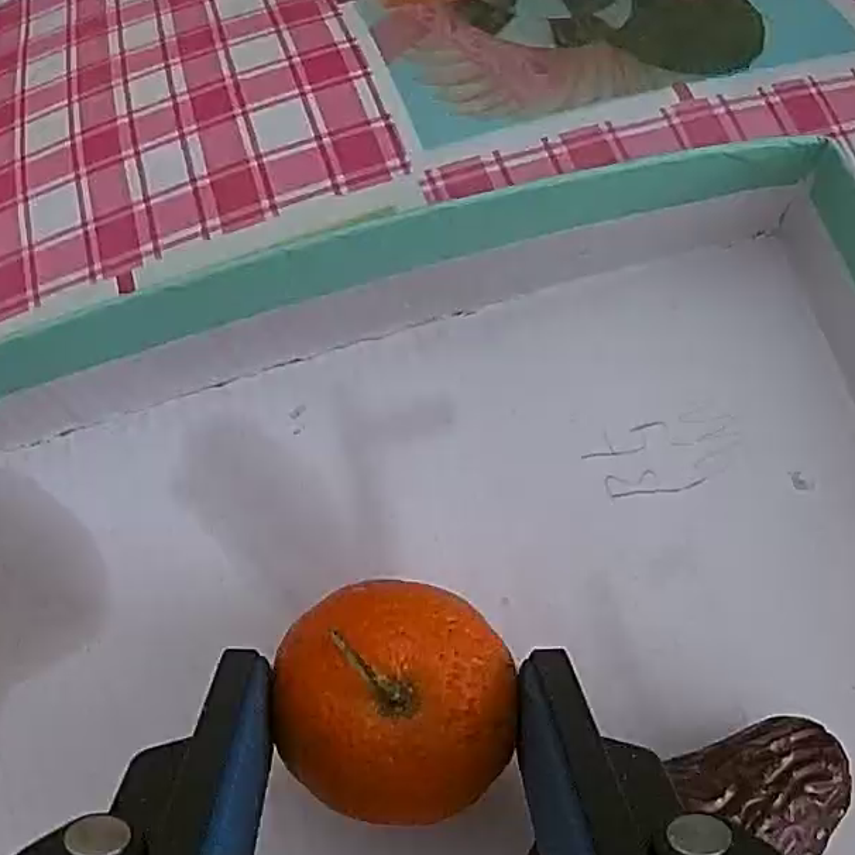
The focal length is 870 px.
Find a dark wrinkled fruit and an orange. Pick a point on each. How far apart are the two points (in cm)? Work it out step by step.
Dark wrinkled fruit: at (778, 779), depth ≈ 10.7 cm
Orange: at (392, 683), depth ≈ 11.1 cm
Gap in the image plane ≈ 5.7 cm
Depth gap = 11.1 − 10.7 = 0.4 cm
Distance = √(gap in the image plane² + depth gap²) = √(5.7² + 0.4²) = 5.7 cm
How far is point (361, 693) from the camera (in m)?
0.11
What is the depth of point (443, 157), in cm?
16.7
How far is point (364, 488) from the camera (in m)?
0.15
